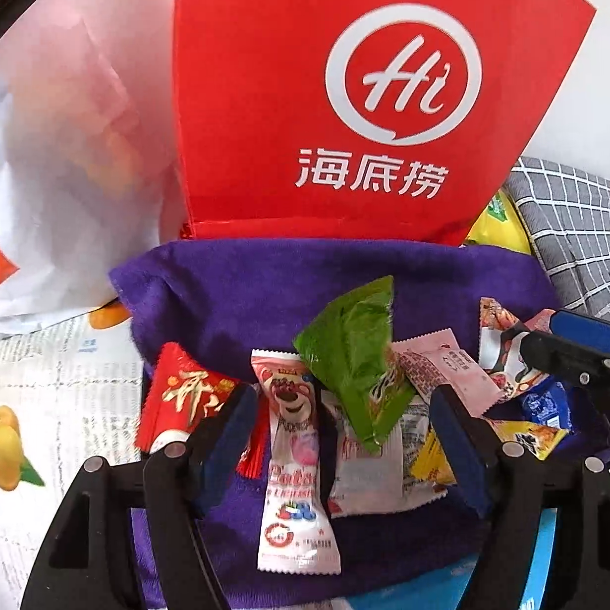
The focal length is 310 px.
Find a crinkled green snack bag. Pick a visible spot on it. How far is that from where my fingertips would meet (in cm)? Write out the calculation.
Where the fingertips would meet: pixel (342, 389), depth ≈ 13.1 cm
Crinkled green snack bag: pixel (344, 347), depth ≈ 15.4 cm
Forward = object depth - fingertip depth = 15.4 - 13.1 = 2.3 cm
Right of the fingertips ≈ 0.1 cm
Down from the fingertips ≈ -1.6 cm
Straight-line distance = sqrt(forward^2 + right^2 + down^2) = sqrt(2.3^2 + 0.1^2 + (-1.6)^2) = 2.8 cm
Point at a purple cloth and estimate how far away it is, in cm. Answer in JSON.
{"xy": [223, 300], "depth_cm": 19.3}
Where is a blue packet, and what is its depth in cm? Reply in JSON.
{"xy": [545, 405], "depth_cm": 18.9}
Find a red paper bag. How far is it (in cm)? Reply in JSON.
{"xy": [344, 101], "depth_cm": 12.5}
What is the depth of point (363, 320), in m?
0.157
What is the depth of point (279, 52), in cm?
9.5
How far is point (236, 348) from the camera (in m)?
0.183
